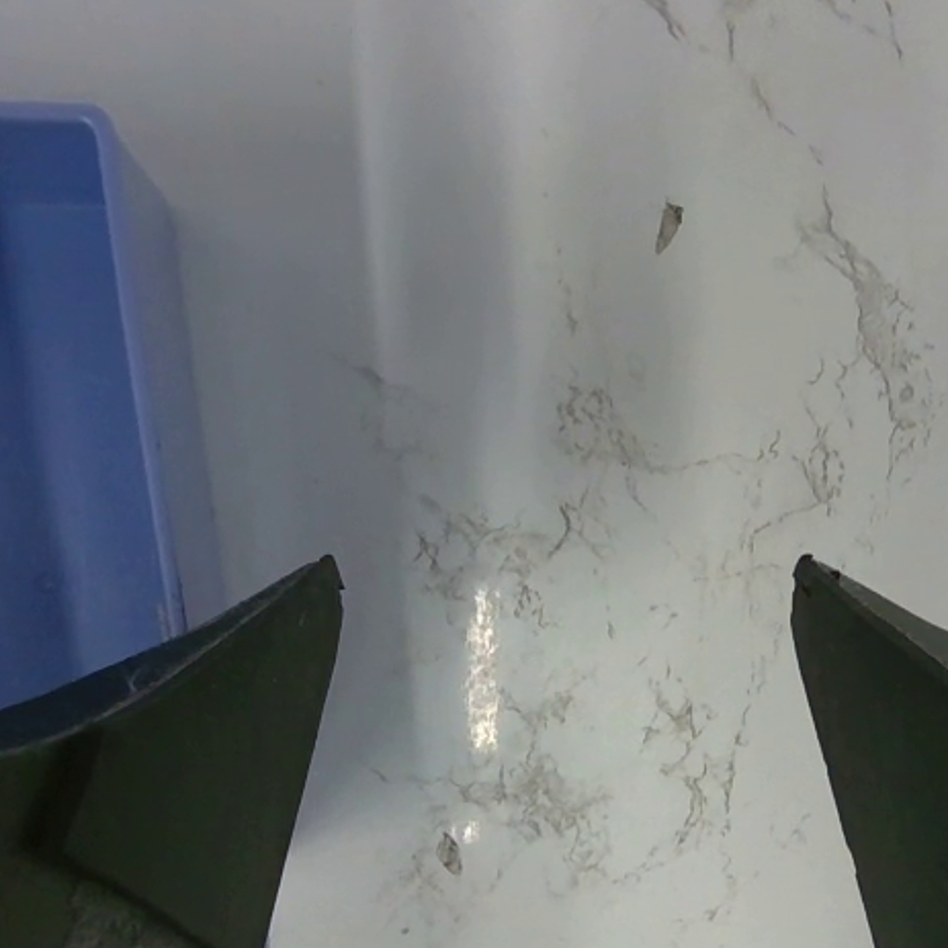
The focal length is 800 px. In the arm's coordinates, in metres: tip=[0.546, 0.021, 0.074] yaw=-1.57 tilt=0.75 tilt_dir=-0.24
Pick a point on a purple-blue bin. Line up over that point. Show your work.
Purple-blue bin: at (70, 541)
Where the gripper would land: (516, 522)
Offset right in the image ≈ -0.101 m
Offset up in the image ≈ 0.001 m
Image right, in the arm's axes = (cos(yaw), sin(yaw)) = (cos(-1.57), sin(-1.57)) = (0.001, -1.000)
Image up, in the arm's axes = (-sin(yaw), cos(yaw)) = (1.000, 0.001)
Move = offset right × image right + offset up × image up = -0.101 × (0.001, -1.000) + 0.001 × (1.000, 0.001) = (0.001, 0.101) m
Goal = tip + move = (0.546, 0.021) + (0.001, 0.101) = (0.547, 0.122) m
Length of the move = √(0.001² + 0.101²) = 0.101 m
Lined up to begin with (within 0.02 m)? 0.101 ≥ 0.02, so no
